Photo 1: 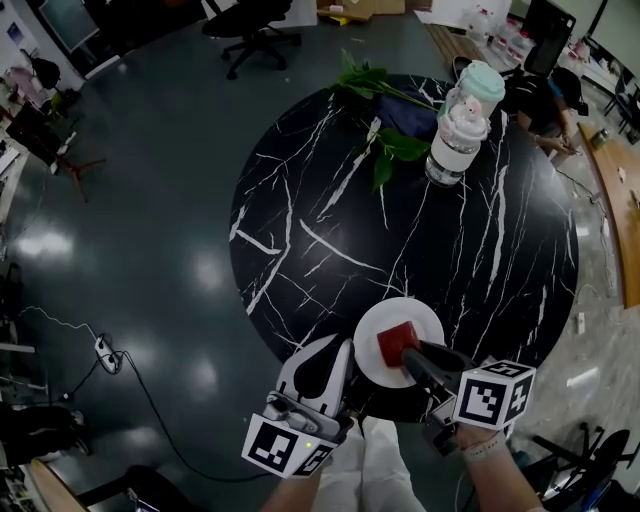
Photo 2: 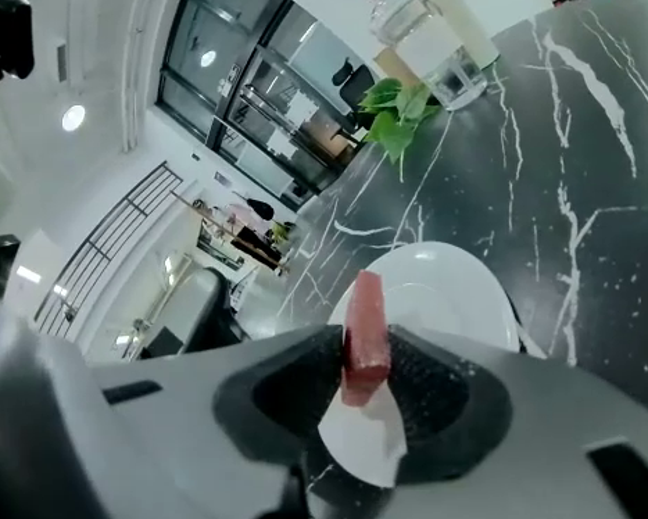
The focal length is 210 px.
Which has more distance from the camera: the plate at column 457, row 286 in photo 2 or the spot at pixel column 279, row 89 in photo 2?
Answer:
the spot at pixel column 279, row 89 in photo 2
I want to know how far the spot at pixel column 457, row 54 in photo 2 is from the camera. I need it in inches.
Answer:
around 6.0 inches
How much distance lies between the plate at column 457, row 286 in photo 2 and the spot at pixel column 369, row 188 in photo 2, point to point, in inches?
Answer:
around 10.2 inches
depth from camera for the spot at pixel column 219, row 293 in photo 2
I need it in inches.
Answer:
around 6.3 inches
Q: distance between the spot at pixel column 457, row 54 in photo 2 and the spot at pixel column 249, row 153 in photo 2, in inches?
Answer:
around 189.3 inches
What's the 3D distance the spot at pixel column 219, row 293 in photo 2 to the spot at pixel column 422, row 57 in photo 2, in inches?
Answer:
around 13.6 inches
